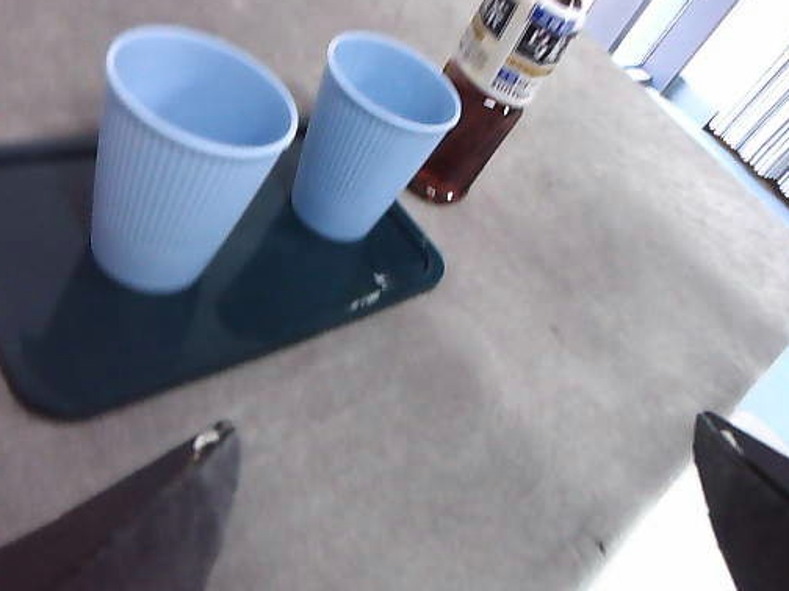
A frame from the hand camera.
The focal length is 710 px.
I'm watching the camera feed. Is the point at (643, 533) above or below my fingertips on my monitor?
Below.
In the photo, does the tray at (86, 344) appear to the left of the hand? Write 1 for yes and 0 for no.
1
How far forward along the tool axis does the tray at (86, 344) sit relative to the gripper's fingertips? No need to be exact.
195mm.
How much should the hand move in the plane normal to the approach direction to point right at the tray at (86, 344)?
Left: 179mm, down: 80mm.
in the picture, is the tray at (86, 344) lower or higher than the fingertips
Higher.
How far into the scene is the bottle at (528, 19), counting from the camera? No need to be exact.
453mm.
